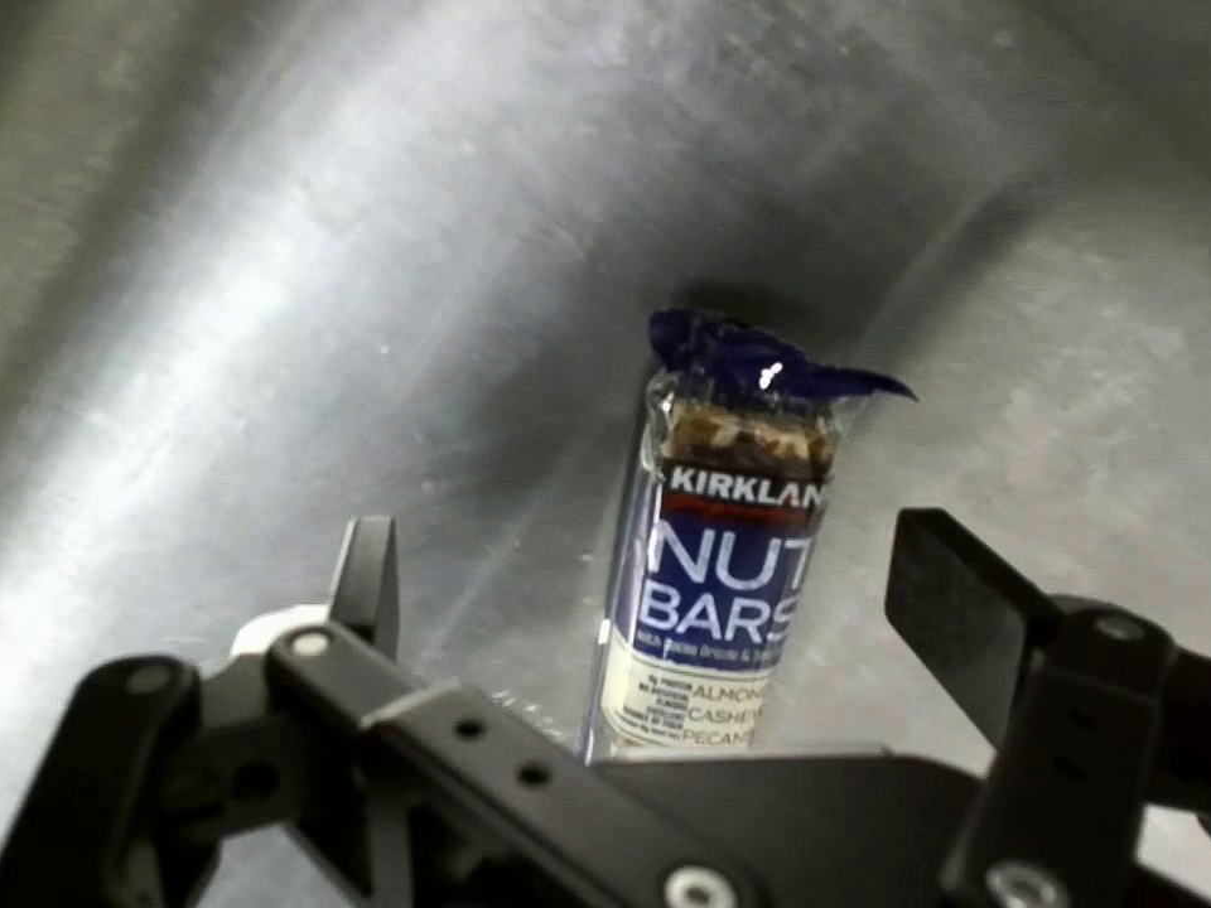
Input: How wide is the blue label, for grasping purposes in centimeters? Roughly is fine.
Output: 3 cm
Input: i need the depth for the Kirkland nut bar
In centimeters, please. Roughly is fine.
Output: 16 cm
Input: Calculate the distance from the blue label located at x=717, y=578 to the Kirkland nut bar located at x=749, y=407. In centimeters, please. Roughly is fine.
Output: 3 cm
